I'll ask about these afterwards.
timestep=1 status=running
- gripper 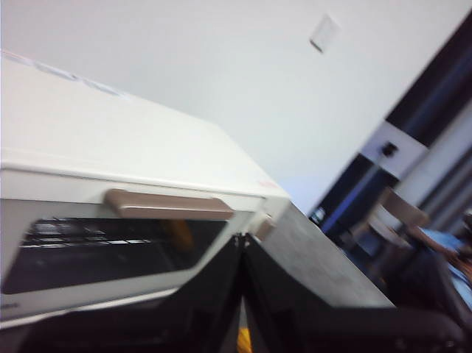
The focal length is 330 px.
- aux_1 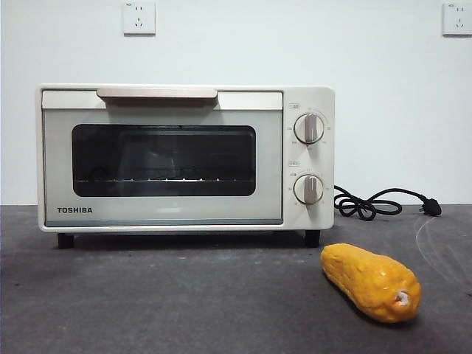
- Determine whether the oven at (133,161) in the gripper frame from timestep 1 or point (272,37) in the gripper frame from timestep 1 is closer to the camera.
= oven at (133,161) in the gripper frame from timestep 1
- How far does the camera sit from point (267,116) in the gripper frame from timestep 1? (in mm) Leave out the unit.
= 1095
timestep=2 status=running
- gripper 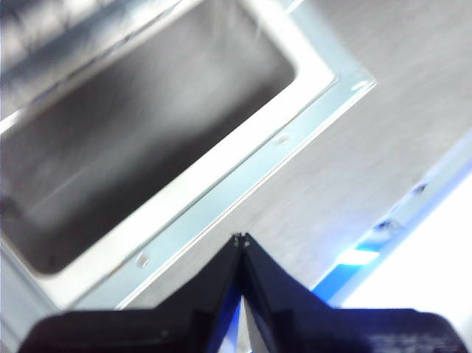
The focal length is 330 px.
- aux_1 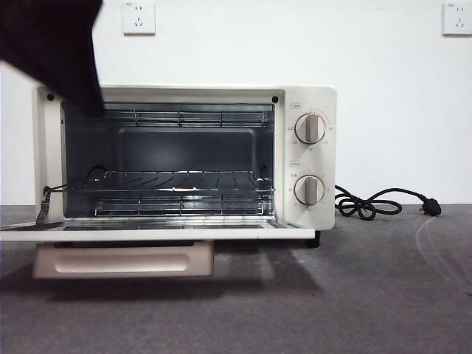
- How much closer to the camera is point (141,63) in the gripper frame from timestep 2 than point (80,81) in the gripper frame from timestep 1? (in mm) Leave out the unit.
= 106
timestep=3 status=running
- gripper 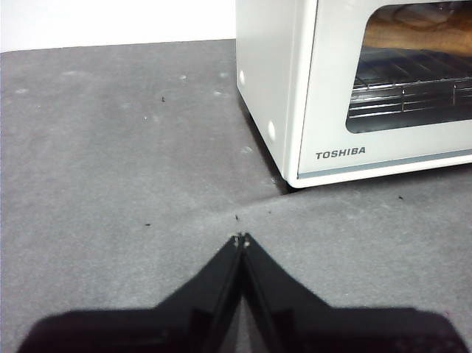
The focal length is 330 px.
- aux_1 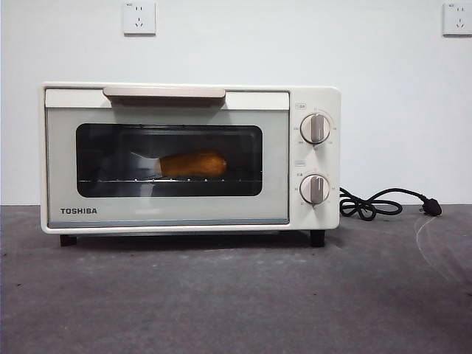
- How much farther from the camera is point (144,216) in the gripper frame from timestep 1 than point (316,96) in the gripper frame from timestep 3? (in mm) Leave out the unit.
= 41
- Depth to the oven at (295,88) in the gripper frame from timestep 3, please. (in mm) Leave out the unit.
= 221
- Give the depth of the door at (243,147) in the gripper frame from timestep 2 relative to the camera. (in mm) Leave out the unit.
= 250
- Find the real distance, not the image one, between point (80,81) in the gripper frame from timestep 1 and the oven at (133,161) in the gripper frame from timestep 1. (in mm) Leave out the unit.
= 159
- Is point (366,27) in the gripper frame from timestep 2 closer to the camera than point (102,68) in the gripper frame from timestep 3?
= Yes
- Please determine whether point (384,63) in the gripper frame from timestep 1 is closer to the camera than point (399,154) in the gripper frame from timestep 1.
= Yes
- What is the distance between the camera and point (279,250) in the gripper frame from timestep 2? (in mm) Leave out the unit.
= 290
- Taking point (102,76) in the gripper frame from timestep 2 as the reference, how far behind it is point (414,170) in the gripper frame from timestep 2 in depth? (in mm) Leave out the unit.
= 56
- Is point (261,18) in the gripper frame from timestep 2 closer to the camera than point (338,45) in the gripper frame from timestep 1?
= Yes
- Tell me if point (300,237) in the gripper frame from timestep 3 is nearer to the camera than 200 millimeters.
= No
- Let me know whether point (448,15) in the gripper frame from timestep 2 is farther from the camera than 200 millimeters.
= Yes
